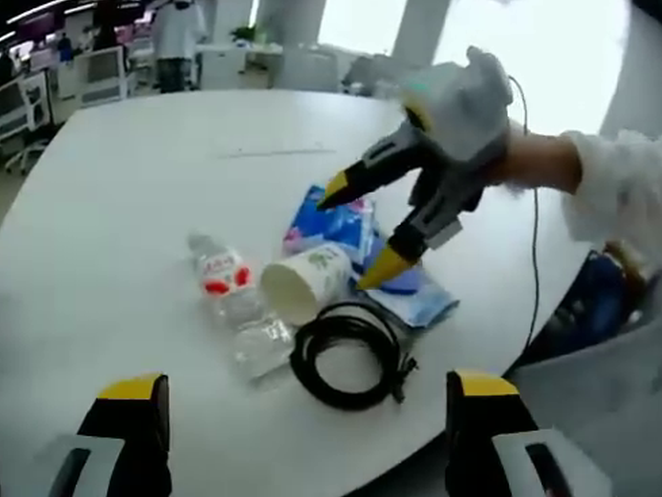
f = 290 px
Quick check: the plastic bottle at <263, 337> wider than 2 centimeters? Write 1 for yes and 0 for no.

1

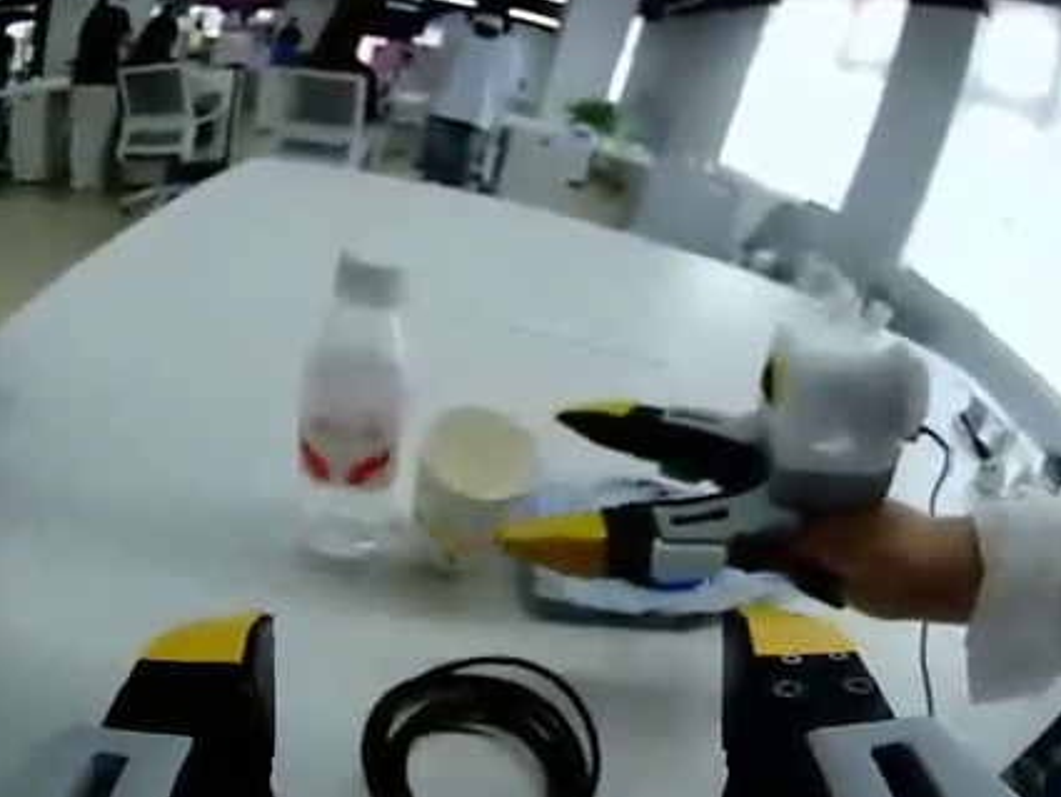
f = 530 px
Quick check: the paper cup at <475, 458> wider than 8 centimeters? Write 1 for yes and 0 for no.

0

